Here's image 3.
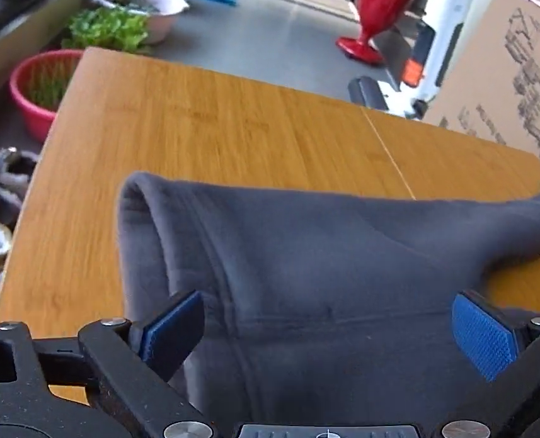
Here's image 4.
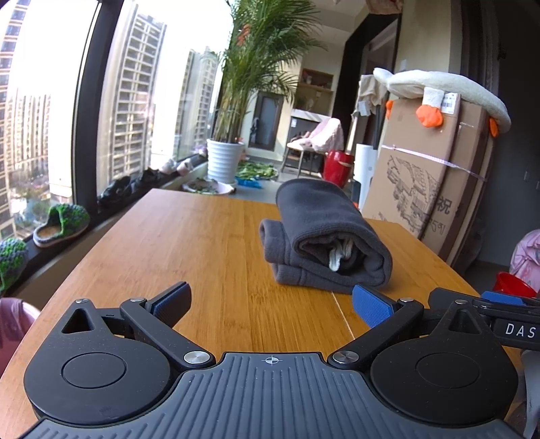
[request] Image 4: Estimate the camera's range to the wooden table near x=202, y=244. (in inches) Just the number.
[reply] 11.8
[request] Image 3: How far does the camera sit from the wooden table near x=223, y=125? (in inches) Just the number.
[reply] 13.6
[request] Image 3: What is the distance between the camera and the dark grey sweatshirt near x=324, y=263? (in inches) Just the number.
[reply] 9.3
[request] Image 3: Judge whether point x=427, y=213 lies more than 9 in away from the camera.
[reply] Yes
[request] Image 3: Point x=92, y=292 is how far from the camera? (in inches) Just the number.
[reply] 8.1
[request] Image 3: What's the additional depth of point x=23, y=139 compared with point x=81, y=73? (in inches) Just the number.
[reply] 24.4
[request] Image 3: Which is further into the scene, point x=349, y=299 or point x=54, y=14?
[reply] point x=54, y=14
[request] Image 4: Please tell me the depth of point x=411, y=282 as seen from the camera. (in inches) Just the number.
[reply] 11.7
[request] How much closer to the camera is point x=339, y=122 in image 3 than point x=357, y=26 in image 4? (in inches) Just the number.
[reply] 84.4
